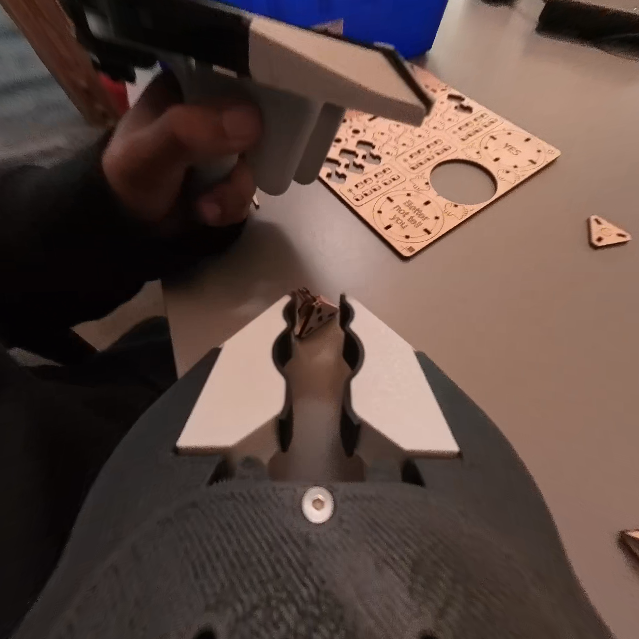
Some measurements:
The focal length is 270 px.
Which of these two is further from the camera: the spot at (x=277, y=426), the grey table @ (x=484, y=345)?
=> The grey table @ (x=484, y=345).
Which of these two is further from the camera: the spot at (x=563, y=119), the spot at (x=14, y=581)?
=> The spot at (x=563, y=119).
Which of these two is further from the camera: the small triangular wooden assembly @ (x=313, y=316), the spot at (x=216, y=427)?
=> The small triangular wooden assembly @ (x=313, y=316).
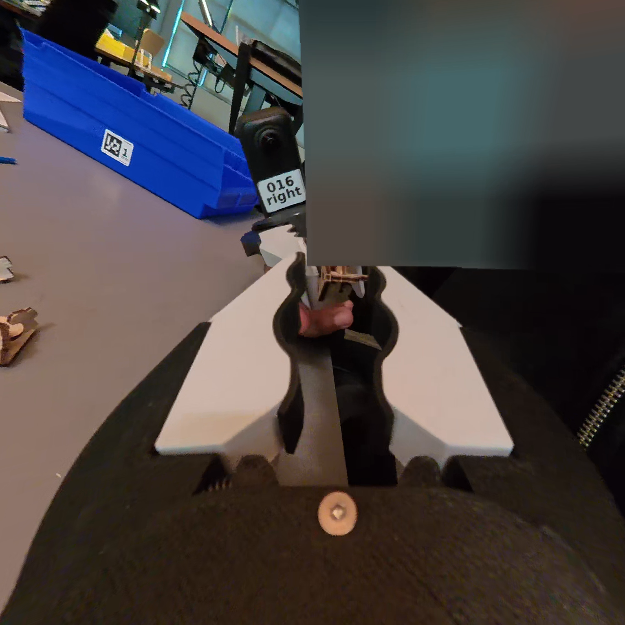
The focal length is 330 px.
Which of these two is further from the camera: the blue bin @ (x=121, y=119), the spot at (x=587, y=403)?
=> The blue bin @ (x=121, y=119).
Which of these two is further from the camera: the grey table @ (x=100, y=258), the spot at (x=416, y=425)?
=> The grey table @ (x=100, y=258).
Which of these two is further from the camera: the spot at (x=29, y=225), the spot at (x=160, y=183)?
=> The spot at (x=160, y=183).
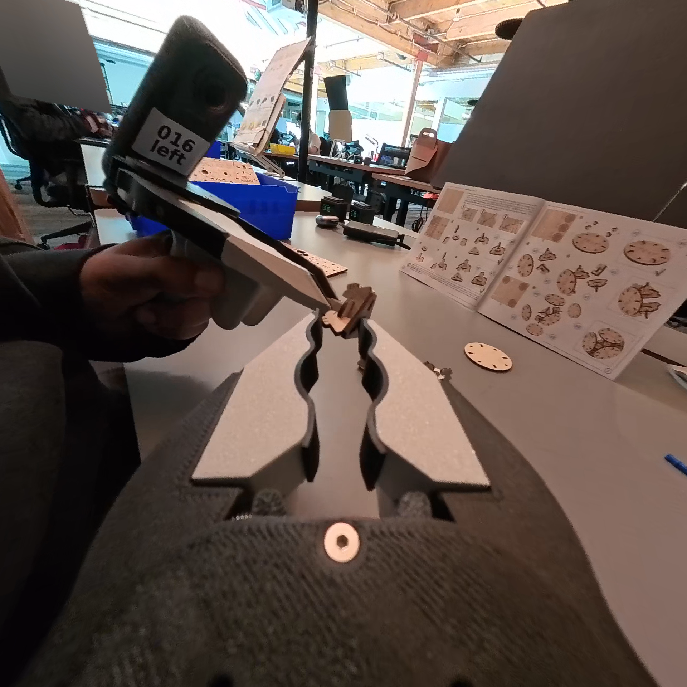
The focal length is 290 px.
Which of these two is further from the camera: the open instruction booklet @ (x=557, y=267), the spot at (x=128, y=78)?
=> The spot at (x=128, y=78).
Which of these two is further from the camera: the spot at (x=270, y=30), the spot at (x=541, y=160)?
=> The spot at (x=270, y=30).
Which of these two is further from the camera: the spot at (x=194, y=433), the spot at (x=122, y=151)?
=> The spot at (x=122, y=151).
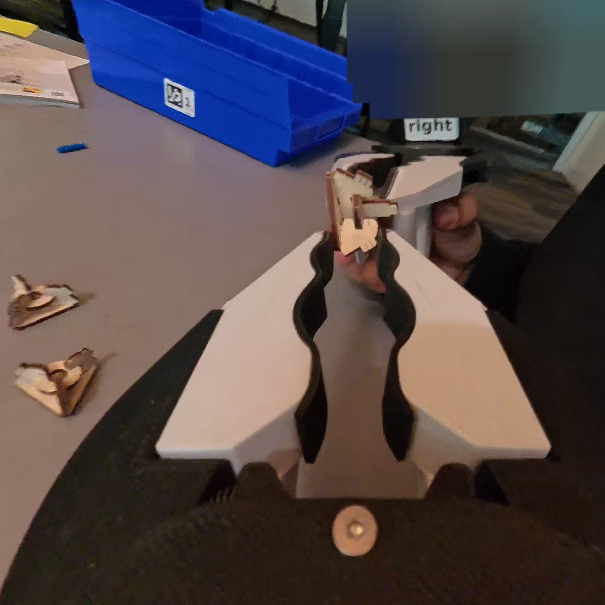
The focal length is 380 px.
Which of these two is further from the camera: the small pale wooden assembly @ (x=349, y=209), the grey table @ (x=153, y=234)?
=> The grey table.
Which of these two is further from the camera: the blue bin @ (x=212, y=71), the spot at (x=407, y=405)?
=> The blue bin @ (x=212, y=71).
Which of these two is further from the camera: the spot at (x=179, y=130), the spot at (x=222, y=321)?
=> The spot at (x=179, y=130).
